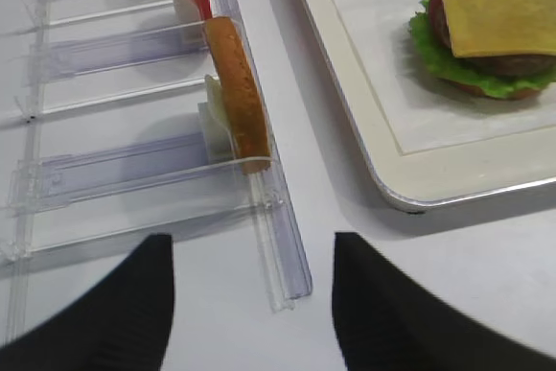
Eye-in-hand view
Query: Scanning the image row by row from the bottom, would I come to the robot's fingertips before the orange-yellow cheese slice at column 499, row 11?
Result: Yes.
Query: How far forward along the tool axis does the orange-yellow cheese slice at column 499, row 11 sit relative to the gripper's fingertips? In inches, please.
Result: 9.6in forward.
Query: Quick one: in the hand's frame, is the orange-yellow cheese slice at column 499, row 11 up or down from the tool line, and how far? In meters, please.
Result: For the arm to point straight at the orange-yellow cheese slice at column 499, row 11, its up/down shift in the tool frame is 0.044m up.
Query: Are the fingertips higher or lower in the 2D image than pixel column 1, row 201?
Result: In the 2D image, the fingertips appear lower than pixel column 1, row 201.
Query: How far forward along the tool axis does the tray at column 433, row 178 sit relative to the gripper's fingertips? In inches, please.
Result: 7.2in forward.
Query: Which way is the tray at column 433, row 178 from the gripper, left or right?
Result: Going by the photo, right.
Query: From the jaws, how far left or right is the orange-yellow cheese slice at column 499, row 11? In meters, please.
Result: 0.177m right to line up with the orange-yellow cheese slice at column 499, row 11.
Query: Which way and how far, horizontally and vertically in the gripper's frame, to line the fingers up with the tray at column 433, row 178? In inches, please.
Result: The in-plane displacement from the gripper axis to the tray at column 433, row 178 amounts to 4.8in right and 2.3in down.
